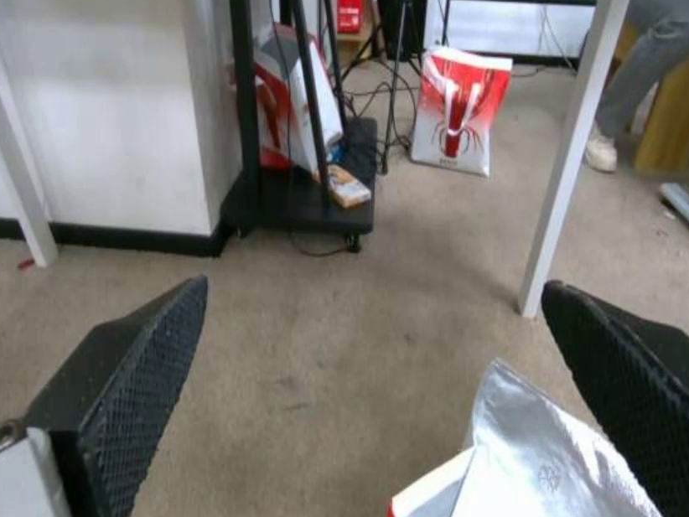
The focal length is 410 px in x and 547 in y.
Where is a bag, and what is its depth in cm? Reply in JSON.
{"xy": [463, 84], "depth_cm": 138.8}
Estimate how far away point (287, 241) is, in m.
1.152
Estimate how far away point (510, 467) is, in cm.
43.2
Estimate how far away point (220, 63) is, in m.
1.063
